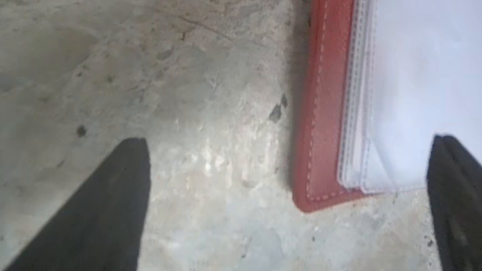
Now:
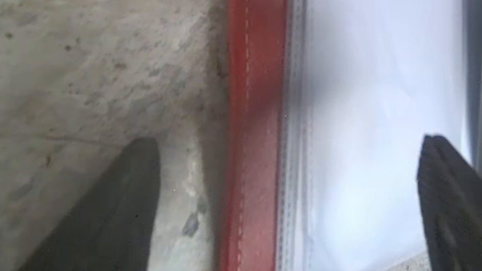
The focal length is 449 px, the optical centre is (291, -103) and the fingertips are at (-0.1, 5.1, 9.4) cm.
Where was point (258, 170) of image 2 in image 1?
[329, 78]
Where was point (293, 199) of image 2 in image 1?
[355, 106]
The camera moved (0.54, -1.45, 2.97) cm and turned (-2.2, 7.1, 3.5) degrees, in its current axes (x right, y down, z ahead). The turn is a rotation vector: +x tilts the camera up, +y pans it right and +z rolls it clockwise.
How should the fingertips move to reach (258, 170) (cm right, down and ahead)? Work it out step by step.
Match in image 1: (329, 78)
Lens distortion: small
Without the rotation = (329, 78) rotated by (2.2, -7.1, -3.5) degrees = (283, 57)
Disparity in y = 57 - 170 = -113 px
Pixels from centre = 57 - (-103) = 160 px
Depth = (focal length * move down - pixels from centre * move ahead) / disparity = (449 * (-1.45) - 160 * 2.97) / (-113) = (-651.05 - 475.2) / (-113) = -1126.25 / (-113) = 10.0 cm
Right of the camera ~ -0.7 cm
Down from the camera ~ 5.7 cm
Offset = (right, down, depth) - fingertips = (-0.7, 5.7, 10.0) - (-0.1, 5.1, 9.4) = (-0.6, 0.6, 0.6) cm
Between the fingers? yes
